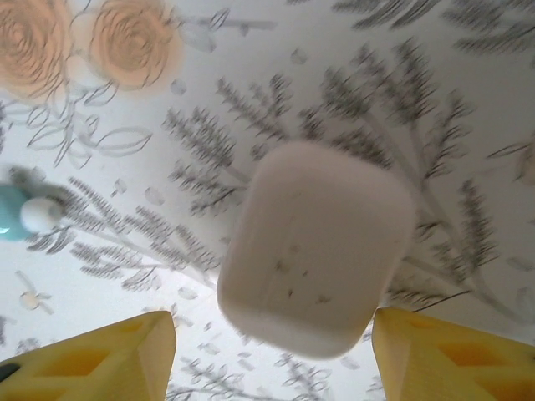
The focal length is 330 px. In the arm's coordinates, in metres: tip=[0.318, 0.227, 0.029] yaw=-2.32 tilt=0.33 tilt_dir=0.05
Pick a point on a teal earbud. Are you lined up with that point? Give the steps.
Teal earbud: at (21, 213)
Where the gripper would land: (274, 324)
Error right in the image ≈ -0.091 m
Error up in the image ≈ 0.027 m
Image right, in the arm's axes = (cos(yaw), sin(yaw)) = (cos(-2.32), sin(-2.32)) = (-0.681, -0.732)
Image up, in the arm's axes = (-sin(yaw), cos(yaw)) = (0.732, -0.681)
Move = error right × image right + error up × image up = -0.091 × (-0.681, -0.732) + 0.027 × (0.732, -0.681) = (0.082, 0.048) m
New position = tip + move = (0.318, 0.227) + (0.082, 0.048) = (0.400, 0.275) m
Length of the move = √(0.082² + 0.048²) = 0.095 m
Lined up (within 0.02 m)? 0.095 ≥ 0.02, so no
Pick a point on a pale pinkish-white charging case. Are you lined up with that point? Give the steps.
Pale pinkish-white charging case: at (318, 246)
Where the gripper would land: (274, 324)
Error right in the image ≈ 0.013 m
Error up in the image ≈ 0.026 m
Image right, in the arm's axes = (cos(yaw), sin(yaw)) = (cos(-2.32), sin(-2.32)) = (-0.681, -0.732)
Image up, in the arm's axes = (-sin(yaw), cos(yaw)) = (0.732, -0.681)
Move = error right × image right + error up × image up = 0.013 × (-0.681, -0.732) + 0.026 × (0.732, -0.681) = (0.010, -0.027) m
New position = tip + move = (0.318, 0.227) + (0.010, -0.027) = (0.328, 0.200) m
Length of the move = √(0.010² + (-0.027)²) = 0.029 m
Lined up (within 0.02 m)? 0.029 ≥ 0.02, so no
